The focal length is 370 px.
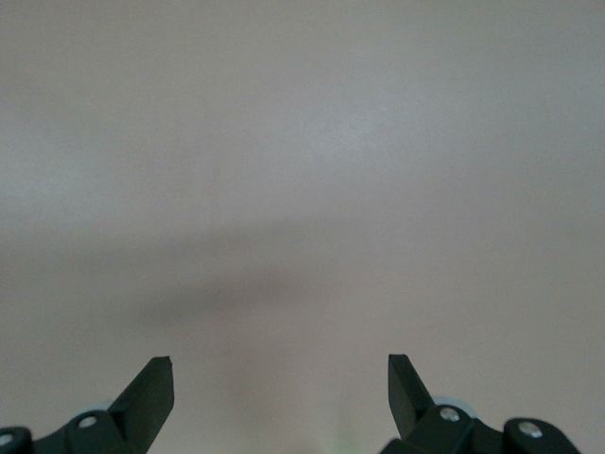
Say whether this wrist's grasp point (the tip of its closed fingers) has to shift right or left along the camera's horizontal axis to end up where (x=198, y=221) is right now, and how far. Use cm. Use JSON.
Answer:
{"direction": "left", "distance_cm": 17.2}

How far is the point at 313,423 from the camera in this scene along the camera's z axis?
0.686m

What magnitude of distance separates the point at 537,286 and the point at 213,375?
23.93 inches

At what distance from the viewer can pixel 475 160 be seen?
615mm

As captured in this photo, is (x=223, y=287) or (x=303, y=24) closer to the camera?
(x=303, y=24)

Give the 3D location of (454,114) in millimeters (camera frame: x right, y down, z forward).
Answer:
(248, -189, 604)

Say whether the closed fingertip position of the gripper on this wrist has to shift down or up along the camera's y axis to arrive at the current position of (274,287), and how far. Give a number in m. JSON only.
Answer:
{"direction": "down", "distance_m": 0.044}

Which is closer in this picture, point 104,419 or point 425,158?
point 104,419

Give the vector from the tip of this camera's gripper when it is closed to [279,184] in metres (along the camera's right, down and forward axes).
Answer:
(-0.033, -0.134, 0.457)

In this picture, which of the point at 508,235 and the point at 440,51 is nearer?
the point at 440,51

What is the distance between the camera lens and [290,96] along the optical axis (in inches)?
23.65

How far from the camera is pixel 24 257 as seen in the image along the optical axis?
63.8cm

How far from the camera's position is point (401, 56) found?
1.938 feet

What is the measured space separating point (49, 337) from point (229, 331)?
1.082 feet

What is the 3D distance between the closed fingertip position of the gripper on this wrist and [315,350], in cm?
52.7

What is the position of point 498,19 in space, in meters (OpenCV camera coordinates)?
(0.312, -0.336, 0.582)

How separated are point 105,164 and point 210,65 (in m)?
0.242

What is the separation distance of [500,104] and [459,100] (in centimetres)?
6.9

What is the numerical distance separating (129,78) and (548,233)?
0.759 meters

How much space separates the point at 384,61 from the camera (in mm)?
592

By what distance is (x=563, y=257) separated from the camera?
0.640 metres

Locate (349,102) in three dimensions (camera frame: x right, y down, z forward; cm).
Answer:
(7.3, -20.7, 60.2)

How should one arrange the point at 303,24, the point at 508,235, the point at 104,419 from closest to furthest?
the point at 104,419 < the point at 303,24 < the point at 508,235

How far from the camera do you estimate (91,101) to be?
601 mm

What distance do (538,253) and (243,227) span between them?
20.42 inches

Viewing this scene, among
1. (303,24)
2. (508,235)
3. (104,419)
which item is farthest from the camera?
(508,235)

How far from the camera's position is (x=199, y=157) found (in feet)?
2.018
